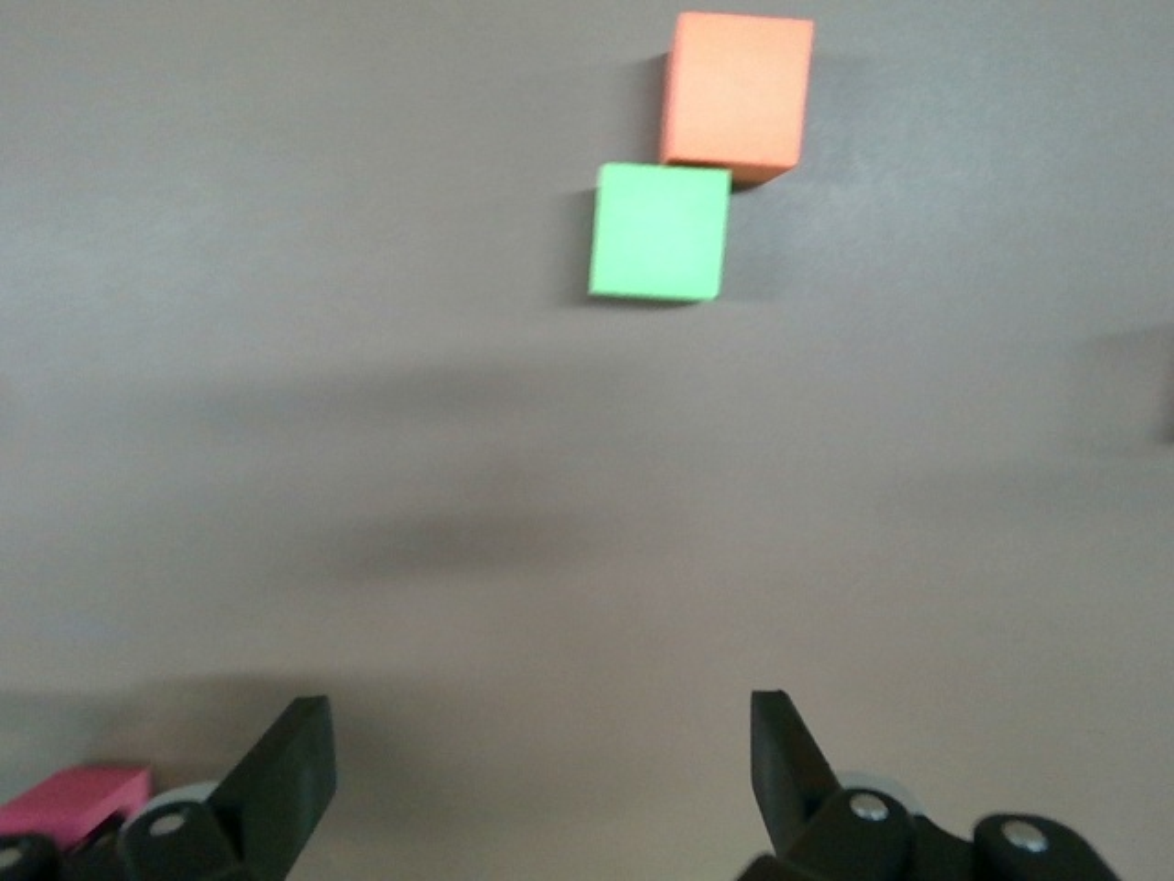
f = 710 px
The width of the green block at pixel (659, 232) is 64 mm.
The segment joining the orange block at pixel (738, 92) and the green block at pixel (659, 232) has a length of 72 mm.
